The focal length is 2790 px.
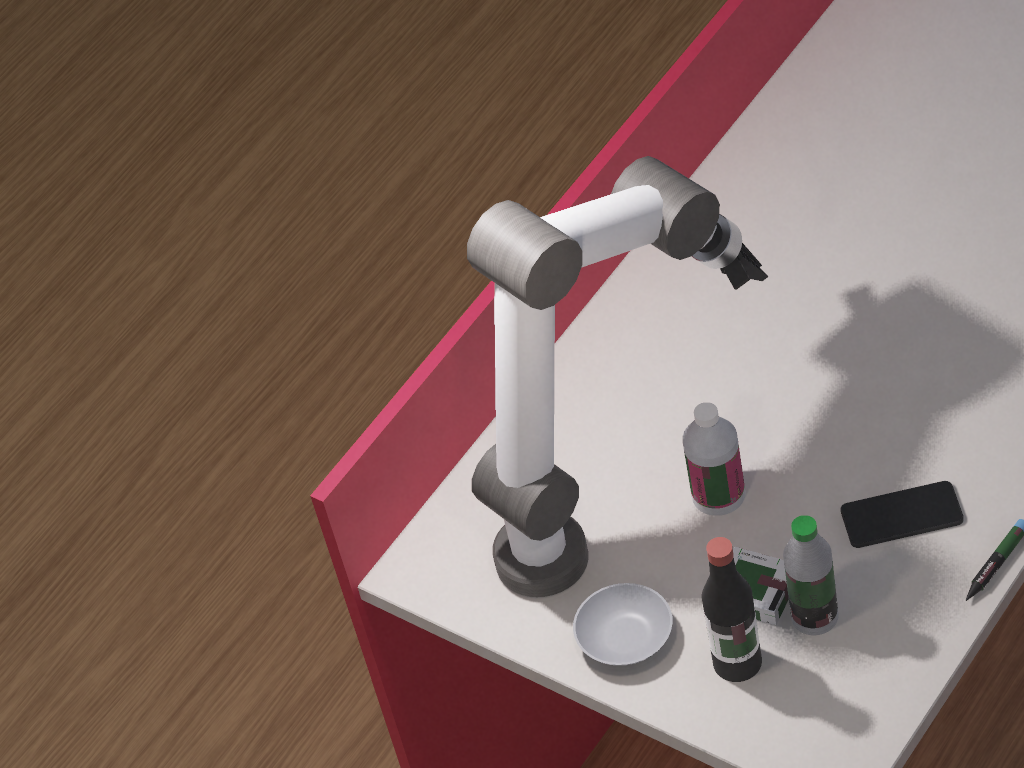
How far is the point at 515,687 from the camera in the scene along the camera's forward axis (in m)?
4.055

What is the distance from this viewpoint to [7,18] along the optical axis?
18.896 feet

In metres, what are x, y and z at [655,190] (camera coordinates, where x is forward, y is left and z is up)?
(3.317, -0.171, 0.230)

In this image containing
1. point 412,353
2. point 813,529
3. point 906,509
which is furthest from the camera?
point 412,353

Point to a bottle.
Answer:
(713, 462)

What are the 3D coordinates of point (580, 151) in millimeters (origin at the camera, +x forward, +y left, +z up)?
(5246, -129, 438)

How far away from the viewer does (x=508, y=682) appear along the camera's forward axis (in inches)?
158.66

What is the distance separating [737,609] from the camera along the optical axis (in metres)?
3.272

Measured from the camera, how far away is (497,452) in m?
3.383

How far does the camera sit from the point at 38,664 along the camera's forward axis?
4.646 m

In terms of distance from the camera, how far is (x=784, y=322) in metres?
3.744

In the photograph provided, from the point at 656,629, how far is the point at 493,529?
0.911ft

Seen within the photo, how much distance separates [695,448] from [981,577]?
0.384 metres

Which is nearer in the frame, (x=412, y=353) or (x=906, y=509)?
(x=906, y=509)

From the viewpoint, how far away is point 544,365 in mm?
3266

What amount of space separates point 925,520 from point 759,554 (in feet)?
0.704

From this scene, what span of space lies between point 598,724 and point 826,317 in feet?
3.016

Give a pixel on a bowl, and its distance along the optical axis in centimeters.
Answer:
(622, 624), 345.4 centimeters
